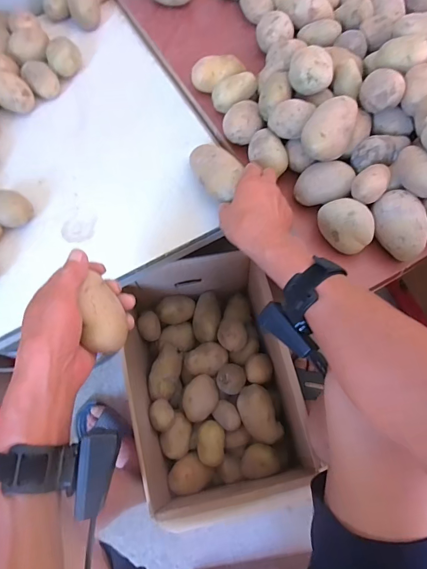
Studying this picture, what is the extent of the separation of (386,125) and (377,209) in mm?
151

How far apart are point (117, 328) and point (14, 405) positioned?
0.377 ft

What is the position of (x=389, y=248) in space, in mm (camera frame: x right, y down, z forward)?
(227, -45, 477)

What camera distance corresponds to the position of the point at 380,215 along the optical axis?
474 mm

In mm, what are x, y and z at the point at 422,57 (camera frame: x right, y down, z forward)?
(293, -317, 531)

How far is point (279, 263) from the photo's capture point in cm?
38.4

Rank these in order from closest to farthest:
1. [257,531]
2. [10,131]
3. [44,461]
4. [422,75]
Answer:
[44,461] → [422,75] → [10,131] → [257,531]

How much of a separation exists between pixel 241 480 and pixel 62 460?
48.3 cm

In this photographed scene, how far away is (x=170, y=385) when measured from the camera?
0.729 m

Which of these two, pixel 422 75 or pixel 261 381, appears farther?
pixel 261 381

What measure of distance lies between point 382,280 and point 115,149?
46.1 centimetres

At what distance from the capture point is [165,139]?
62.4 cm

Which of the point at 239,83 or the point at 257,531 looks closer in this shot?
the point at 239,83

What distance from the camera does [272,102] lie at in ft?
1.741

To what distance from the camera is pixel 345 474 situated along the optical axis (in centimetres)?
35.8

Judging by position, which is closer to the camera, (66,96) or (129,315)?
(129,315)

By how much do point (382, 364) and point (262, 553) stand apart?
0.619 metres

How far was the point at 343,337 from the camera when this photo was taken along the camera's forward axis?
1.067 ft

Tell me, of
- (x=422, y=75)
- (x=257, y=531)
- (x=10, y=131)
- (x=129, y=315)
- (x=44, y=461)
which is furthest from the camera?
(x=257, y=531)

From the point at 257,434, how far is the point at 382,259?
375mm

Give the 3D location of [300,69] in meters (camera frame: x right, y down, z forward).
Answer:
(0.117, -0.284, 0.508)

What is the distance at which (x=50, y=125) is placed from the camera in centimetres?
64.8

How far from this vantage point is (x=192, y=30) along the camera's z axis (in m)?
0.688
